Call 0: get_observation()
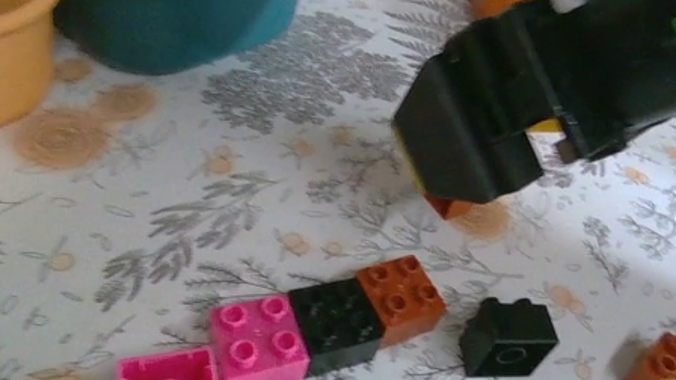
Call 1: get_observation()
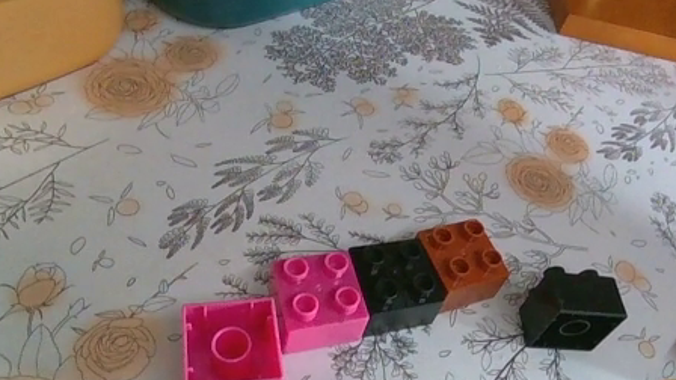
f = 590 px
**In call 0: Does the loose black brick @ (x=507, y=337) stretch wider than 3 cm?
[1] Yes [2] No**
1

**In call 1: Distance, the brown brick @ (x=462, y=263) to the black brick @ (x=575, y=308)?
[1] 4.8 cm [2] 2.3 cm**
1

